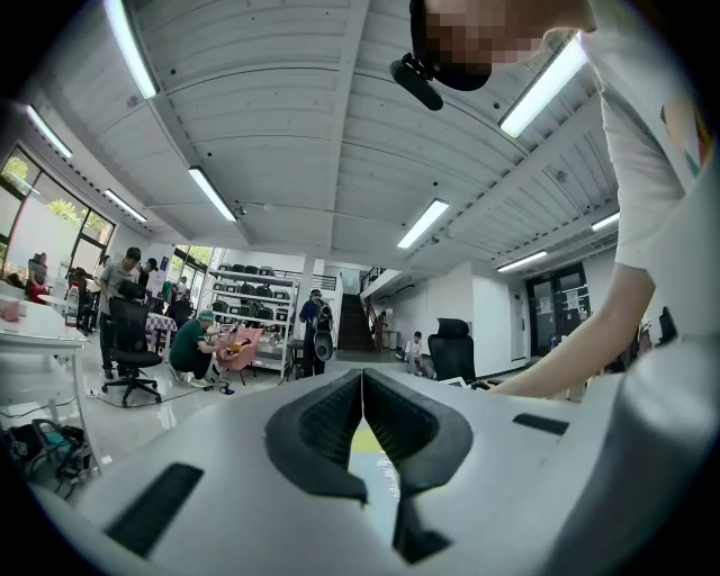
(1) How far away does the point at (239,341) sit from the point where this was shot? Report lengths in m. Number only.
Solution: 2.51
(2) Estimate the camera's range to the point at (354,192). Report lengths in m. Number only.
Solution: 2.23
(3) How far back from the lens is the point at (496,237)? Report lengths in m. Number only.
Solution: 2.76
